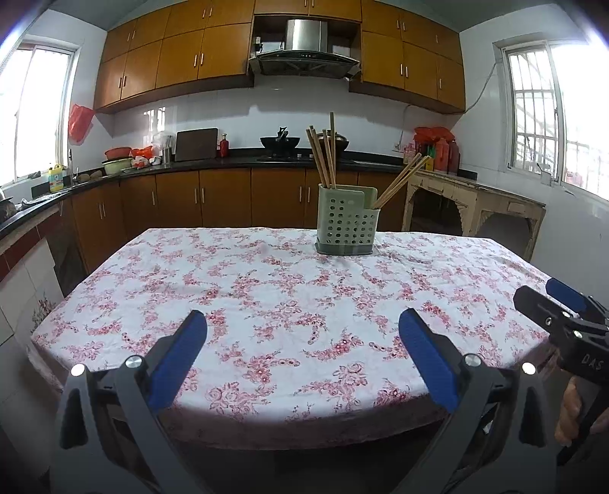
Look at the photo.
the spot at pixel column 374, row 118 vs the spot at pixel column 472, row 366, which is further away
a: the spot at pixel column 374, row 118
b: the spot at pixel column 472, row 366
a
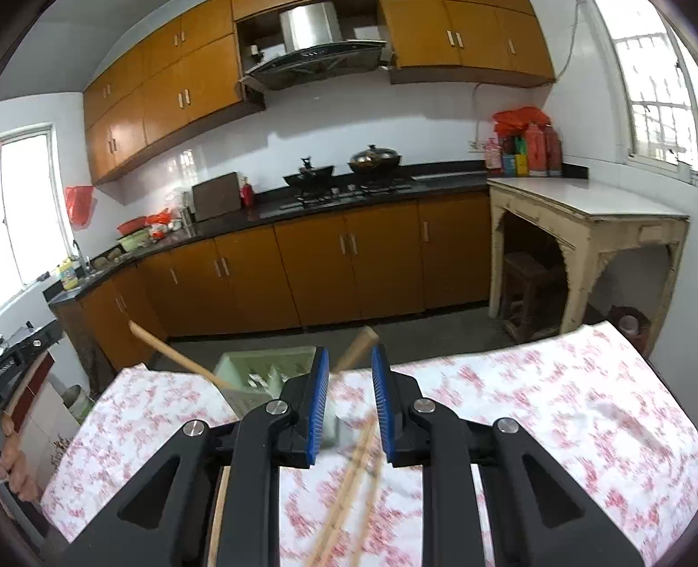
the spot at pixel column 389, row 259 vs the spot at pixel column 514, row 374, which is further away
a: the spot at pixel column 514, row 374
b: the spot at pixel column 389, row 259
b
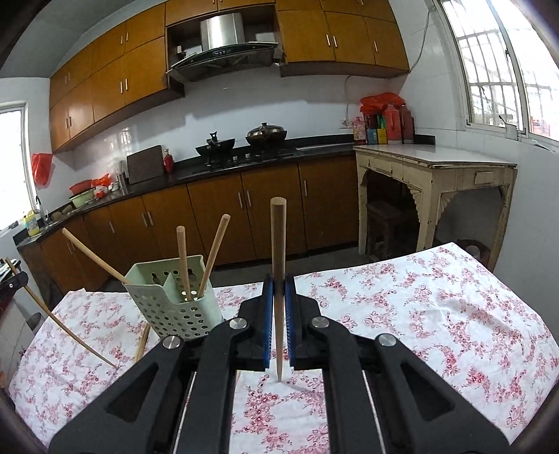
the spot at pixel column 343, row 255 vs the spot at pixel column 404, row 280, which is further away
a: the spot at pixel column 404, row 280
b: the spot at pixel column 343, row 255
b
